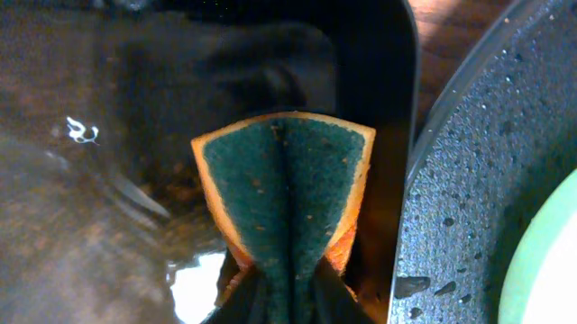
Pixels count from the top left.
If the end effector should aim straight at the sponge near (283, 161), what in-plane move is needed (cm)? Left: 0.1 cm / up: 3.8 cm.
